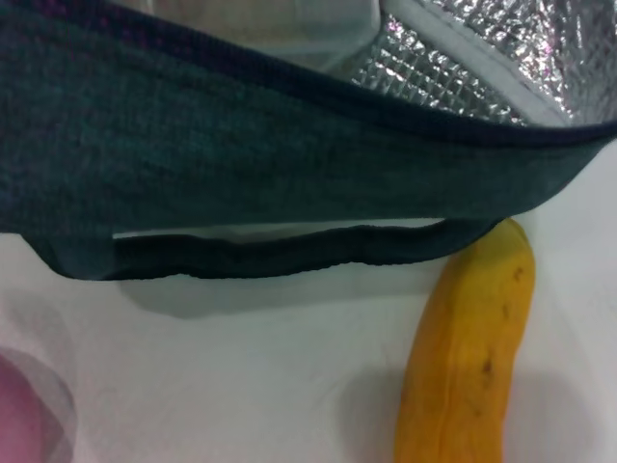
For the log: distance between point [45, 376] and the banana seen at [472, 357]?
Approximately 0.149 m.
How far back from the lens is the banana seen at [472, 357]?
Approximately 0.213 m.
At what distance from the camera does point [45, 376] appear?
Approximately 0.199 m.
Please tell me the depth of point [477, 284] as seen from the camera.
Approximately 0.228 m.
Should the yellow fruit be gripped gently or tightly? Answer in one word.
Gently
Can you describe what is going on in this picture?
A dark teal fabric bag with a shiny silver lining lies open on a white surface, with a clear plastic container partly visible inside it. A yellow banana with a few brown spots lies next to the bag's handle. Part of a pink object shows at the lower left edge.
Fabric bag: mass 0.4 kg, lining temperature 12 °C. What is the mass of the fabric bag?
0.4 kg
